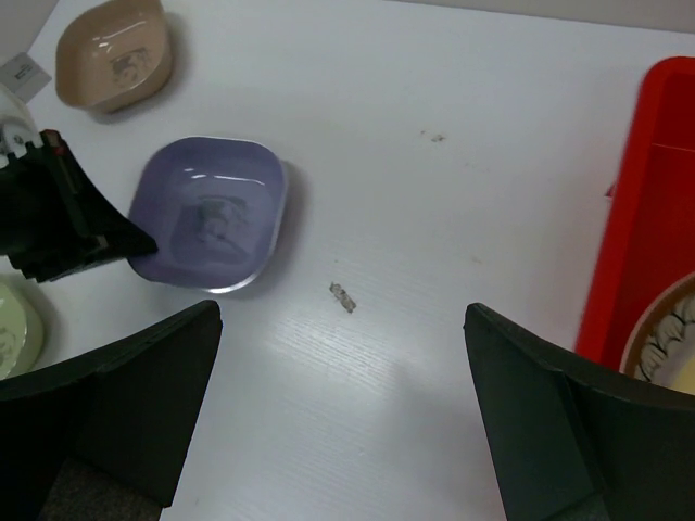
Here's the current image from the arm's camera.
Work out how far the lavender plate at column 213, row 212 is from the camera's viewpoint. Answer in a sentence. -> The z-distance from the camera to the lavender plate at column 213, row 212 is 0.412 meters.
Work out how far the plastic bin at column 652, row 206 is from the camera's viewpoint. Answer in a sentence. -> The z-distance from the camera to the plastic bin at column 652, row 206 is 0.323 meters.
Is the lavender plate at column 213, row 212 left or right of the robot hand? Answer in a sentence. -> Relative to the gripper, the lavender plate at column 213, row 212 is on the left.
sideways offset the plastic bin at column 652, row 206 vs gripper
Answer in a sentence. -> Measured sideways from the fingers, the position of the plastic bin at column 652, row 206 is 0.231 meters right.
